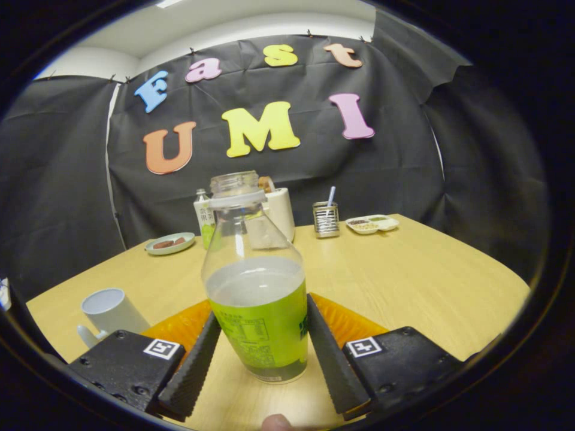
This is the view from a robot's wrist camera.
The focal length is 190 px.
3D distance between the orange coaster at (x=187, y=325) and the snack tray at (x=372, y=224): 59.5 cm.
shallower of the tin at (x=325, y=219) and the orange coaster at (x=187, y=325): The orange coaster.
proximity winner the bottle at (x=256, y=281) vs the snack tray at (x=372, y=224): The bottle.
distance to pixel (x=344, y=151) minus distance to pixel (x=181, y=258): 22.9 cm.
more remote of pixel (x=186, y=225) and pixel (x=372, y=305): Pixel (x=186, y=225).
nearer to lens (pixel (x=385, y=213) / pixel (x=293, y=330)): Pixel (x=293, y=330).
